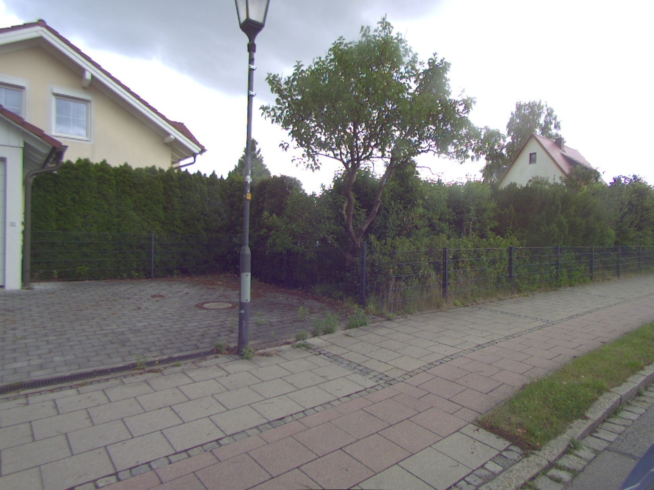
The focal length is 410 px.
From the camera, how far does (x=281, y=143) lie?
5931 millimetres

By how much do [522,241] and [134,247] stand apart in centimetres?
987

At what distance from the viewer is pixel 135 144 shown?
582 inches

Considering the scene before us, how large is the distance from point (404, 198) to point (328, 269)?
2558mm

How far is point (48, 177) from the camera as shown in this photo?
9.21 metres

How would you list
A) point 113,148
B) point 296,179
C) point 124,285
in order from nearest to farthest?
point 124,285, point 296,179, point 113,148

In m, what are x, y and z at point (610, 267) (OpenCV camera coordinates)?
(9.68, 0.74, 13.48)

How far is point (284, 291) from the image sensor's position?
856cm

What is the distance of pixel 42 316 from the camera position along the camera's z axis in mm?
5960

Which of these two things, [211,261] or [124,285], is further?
[211,261]

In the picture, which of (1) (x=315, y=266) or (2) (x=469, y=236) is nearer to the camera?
(1) (x=315, y=266)

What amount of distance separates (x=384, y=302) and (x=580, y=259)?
8665 mm

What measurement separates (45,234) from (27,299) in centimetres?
265

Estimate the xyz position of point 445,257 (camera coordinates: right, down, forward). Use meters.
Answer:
(2.51, 0.24, 8.49)

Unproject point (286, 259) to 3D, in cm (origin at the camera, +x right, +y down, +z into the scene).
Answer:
(-92, 32, 929)

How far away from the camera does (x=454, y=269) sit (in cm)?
801

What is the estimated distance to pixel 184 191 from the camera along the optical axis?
10880mm

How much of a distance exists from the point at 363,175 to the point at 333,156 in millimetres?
3369

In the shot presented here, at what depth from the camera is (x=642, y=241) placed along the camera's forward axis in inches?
612

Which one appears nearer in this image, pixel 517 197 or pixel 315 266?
pixel 315 266

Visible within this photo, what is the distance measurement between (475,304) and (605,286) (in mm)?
5387

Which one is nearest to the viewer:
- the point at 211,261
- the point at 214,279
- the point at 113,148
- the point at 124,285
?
the point at 124,285

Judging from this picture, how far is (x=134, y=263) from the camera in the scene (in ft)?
32.7
